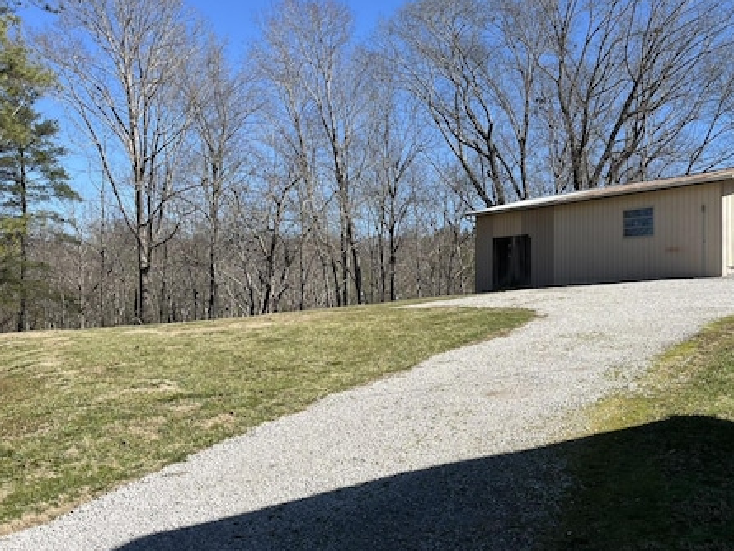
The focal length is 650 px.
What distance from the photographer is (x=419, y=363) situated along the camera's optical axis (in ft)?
27.5

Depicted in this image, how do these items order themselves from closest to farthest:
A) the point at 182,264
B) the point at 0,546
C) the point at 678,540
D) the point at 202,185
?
the point at 678,540 < the point at 0,546 < the point at 202,185 < the point at 182,264

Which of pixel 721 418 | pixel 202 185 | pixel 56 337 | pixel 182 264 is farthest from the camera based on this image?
pixel 182 264

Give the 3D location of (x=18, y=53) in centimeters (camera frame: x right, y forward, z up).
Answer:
(-516, 1002, 330)

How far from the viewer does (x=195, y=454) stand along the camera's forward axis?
5.46 metres

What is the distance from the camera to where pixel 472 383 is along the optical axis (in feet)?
22.7

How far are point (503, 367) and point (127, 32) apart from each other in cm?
2130

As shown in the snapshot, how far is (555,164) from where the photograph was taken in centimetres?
3236

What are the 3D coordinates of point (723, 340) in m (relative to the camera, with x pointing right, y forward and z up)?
(4.28, 7.59, -0.78)

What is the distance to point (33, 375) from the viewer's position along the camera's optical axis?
9188 mm

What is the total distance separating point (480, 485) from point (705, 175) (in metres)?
14.5

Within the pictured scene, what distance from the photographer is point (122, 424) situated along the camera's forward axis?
6.35 m

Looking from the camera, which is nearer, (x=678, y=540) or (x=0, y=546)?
(x=678, y=540)

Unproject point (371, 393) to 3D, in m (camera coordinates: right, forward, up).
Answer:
(0.06, 7.02, -1.26)

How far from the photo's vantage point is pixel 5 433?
6.49 metres

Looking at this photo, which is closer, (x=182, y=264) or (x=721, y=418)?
(x=721, y=418)

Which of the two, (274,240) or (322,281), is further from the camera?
(322,281)

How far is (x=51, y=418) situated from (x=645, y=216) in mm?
14936

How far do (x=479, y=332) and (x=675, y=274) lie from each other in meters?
8.51

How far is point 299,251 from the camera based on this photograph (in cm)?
3384

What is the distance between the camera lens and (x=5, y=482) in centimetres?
510

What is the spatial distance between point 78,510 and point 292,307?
36220mm

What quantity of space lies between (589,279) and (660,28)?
56.5 ft
